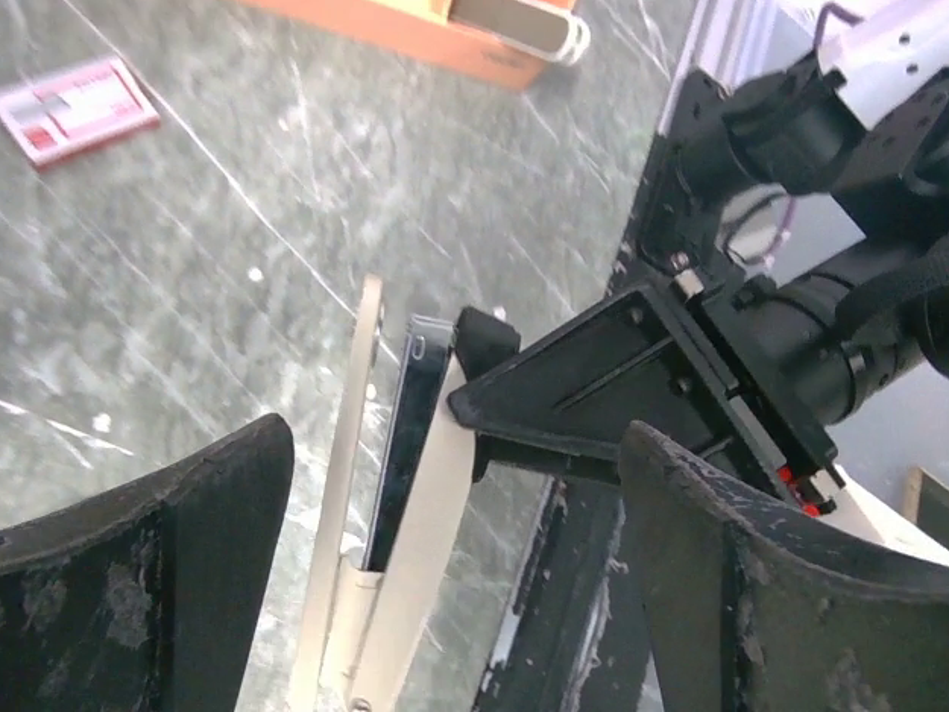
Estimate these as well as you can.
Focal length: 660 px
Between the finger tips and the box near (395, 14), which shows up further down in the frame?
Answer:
the finger tips
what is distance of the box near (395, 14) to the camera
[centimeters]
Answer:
41.1
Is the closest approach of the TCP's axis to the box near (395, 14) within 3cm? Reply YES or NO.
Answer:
NO
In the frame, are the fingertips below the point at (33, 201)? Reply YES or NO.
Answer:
YES
